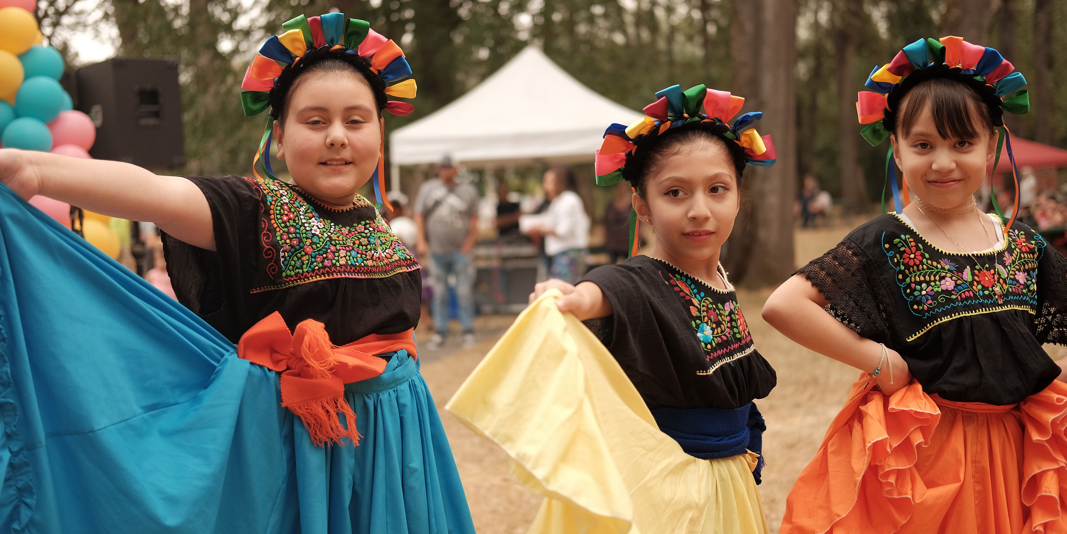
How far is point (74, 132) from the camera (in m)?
4.449
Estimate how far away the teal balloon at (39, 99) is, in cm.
413.3
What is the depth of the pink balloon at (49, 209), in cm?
385.9
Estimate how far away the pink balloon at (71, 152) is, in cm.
435.9
